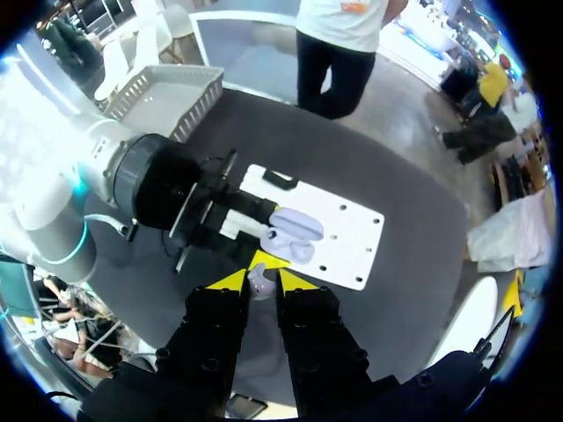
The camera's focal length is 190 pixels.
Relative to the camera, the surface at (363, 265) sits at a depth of 31.2 cm.
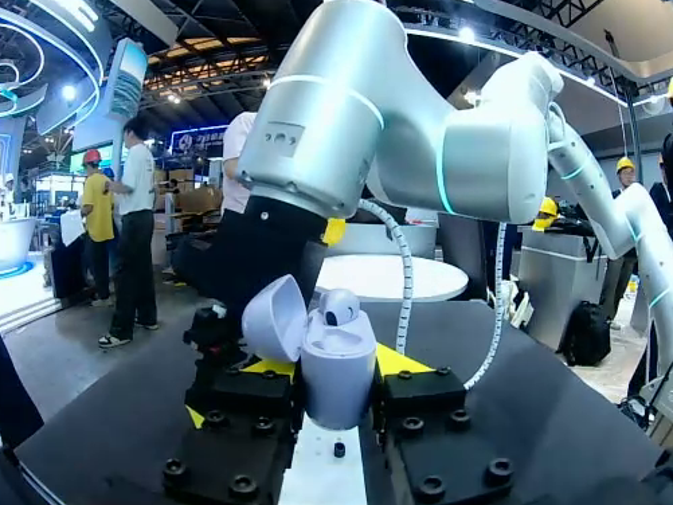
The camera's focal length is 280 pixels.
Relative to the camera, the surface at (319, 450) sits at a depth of 21.3 cm.
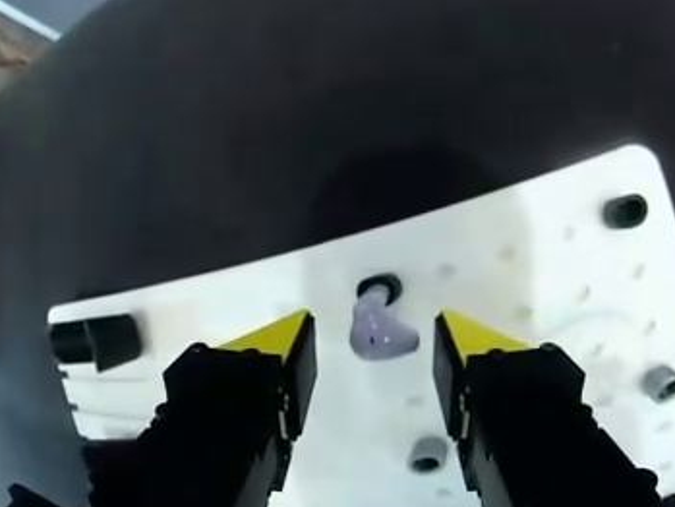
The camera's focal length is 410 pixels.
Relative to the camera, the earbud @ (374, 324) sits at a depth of 10.2 cm.
